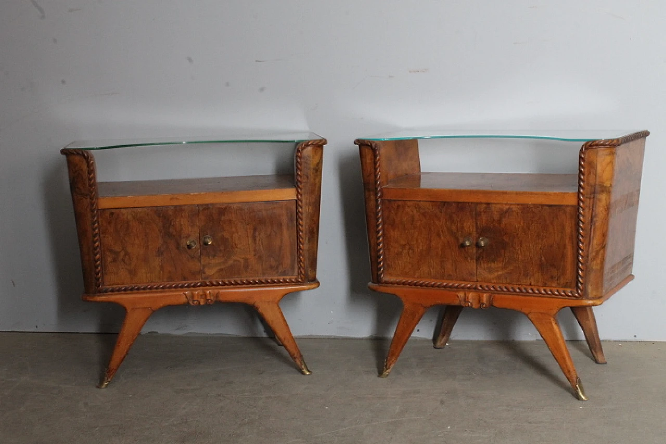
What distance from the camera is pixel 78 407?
238 centimetres

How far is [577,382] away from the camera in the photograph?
2305mm

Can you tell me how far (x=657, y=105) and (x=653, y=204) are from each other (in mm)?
348

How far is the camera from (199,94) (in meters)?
2.89

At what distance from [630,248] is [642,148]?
0.33m

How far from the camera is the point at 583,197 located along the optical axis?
2170 mm

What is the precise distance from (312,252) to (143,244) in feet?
1.82

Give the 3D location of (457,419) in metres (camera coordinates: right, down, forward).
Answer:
(0.36, 0.57, 2.20)

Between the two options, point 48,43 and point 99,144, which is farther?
point 48,43

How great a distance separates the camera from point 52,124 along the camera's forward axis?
9.78 ft

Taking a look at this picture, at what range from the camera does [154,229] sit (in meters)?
2.45

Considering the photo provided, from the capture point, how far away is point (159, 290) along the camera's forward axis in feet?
8.20

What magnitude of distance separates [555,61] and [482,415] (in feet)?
4.11

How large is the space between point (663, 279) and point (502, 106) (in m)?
0.85

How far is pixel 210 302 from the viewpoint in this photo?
252 cm

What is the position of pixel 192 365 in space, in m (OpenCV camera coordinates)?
(-0.50, 0.51, 2.72)

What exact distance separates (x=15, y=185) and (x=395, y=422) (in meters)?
1.84

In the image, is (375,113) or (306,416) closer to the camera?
(306,416)

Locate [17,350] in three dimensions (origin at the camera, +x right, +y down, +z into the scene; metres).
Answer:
(-1.22, 0.50, 2.93)

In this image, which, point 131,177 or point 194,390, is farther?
point 131,177

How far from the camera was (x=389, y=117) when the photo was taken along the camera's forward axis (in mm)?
2799
